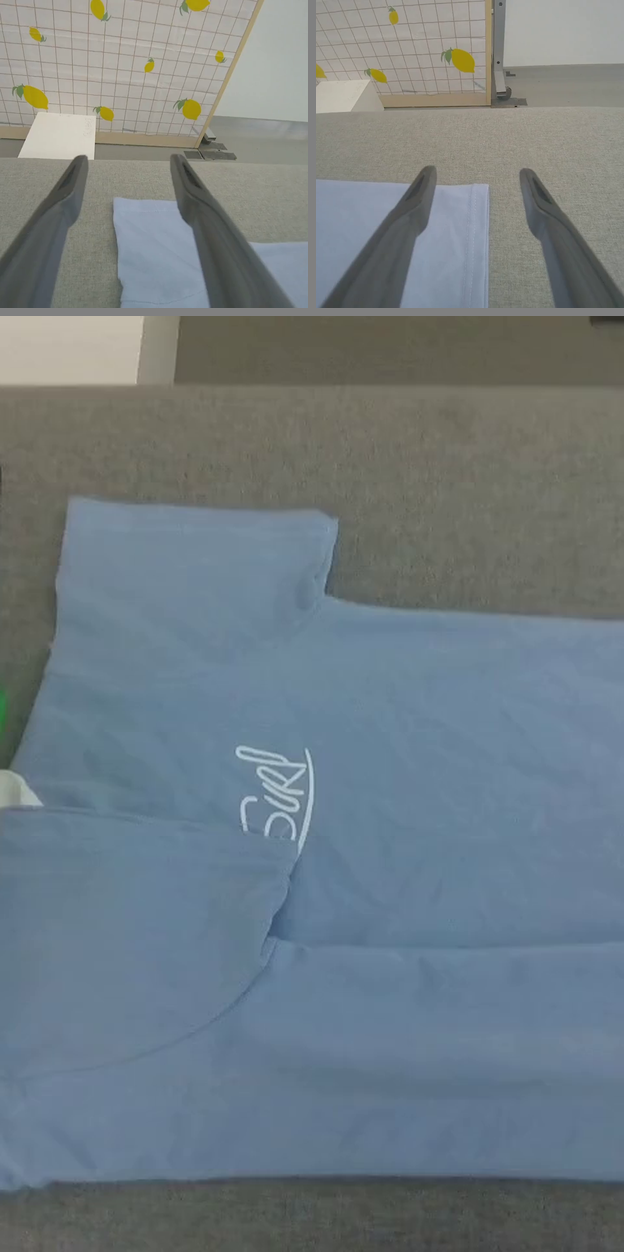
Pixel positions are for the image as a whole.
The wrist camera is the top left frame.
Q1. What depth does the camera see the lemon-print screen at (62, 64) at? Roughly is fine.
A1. 0.64 meters

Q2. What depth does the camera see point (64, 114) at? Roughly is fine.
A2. 0.76 meters

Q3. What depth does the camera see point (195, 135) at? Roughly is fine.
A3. 0.96 meters

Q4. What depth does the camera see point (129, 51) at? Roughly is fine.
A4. 0.66 meters

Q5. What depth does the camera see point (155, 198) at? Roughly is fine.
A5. 0.30 meters

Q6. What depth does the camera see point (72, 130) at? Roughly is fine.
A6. 0.70 meters

